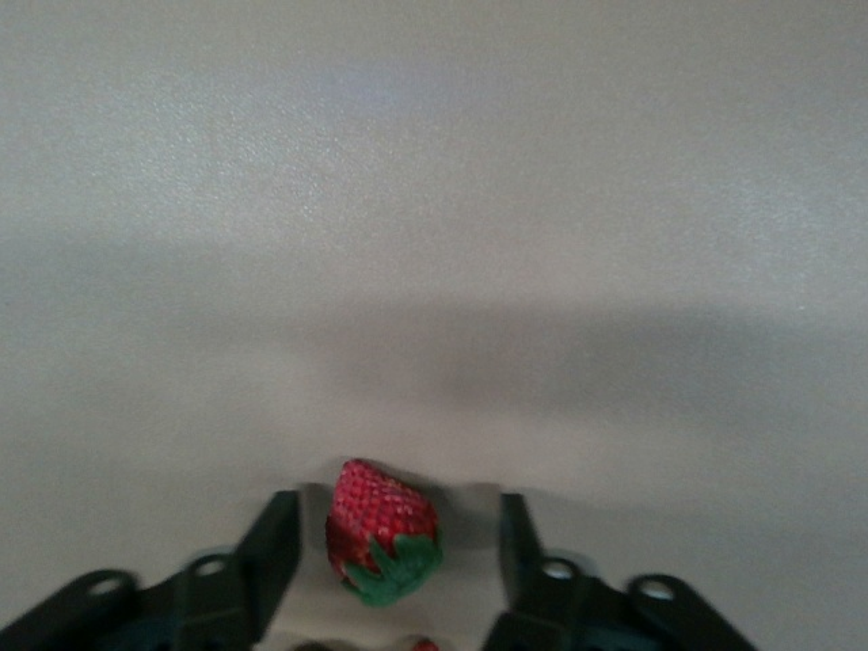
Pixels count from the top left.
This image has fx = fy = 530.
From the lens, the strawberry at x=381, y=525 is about 13cm away.
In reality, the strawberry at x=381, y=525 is 3cm wide.
